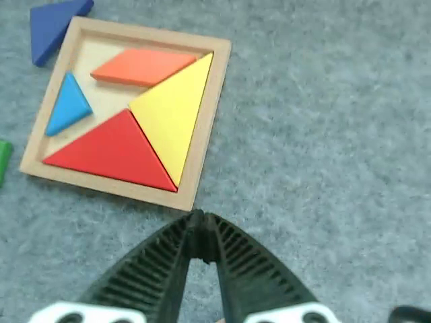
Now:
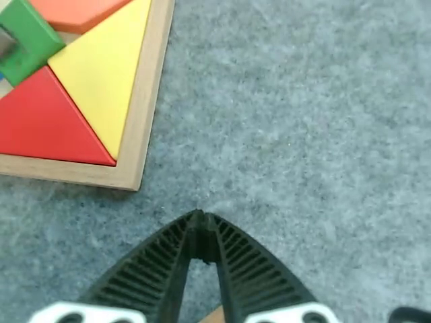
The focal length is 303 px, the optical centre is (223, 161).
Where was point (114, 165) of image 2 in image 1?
[176, 191]
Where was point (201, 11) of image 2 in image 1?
[248, 73]
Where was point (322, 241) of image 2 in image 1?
[325, 264]
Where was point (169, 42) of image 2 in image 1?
[221, 96]
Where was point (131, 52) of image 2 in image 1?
[194, 104]
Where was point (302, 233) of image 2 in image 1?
[312, 256]
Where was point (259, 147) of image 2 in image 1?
[285, 188]
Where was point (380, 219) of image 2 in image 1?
[371, 252]
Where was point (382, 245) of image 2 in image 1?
[370, 271]
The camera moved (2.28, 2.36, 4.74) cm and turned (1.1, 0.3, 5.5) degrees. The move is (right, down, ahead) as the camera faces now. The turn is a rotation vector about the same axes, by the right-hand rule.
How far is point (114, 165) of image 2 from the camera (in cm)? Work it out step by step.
Match in image 1: (176, 191)
Lens distortion: small
With the camera's turn undone = (176, 191) rotated by (-1.1, -0.3, -5.5) degrees = (178, 201)
Parallax in x = 178 - 114 = 64 px
Pixels from centre = 178 - 223 = -45 px
Depth = (focal length * move right - pixels from centre * move ahead) / parallax = (303 * 2.28 - (-45) * 4.74) / 64 = (690.84 - (-213.3)) / 64 = 904.14 / 64 = 14.1 cm
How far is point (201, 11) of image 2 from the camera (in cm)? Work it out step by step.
Match in image 1: (248, 73)
Lens distortion: small
With the camera's turn undone = (248, 73) rotated by (-1.1, -0.3, -5.5) degrees = (238, 77)
Parallax in y = 77 - 11 = 66 px
Pixels from centre = 77 - 161 = -84 px
Depth = (focal length * move down - pixels from centre * move ahead) / parallax = (303 * 2.36 - (-84) * 4.74) / 66 = (715.08 - (-398.16)) / 66 = 1113.24 / 66 = 16.9 cm
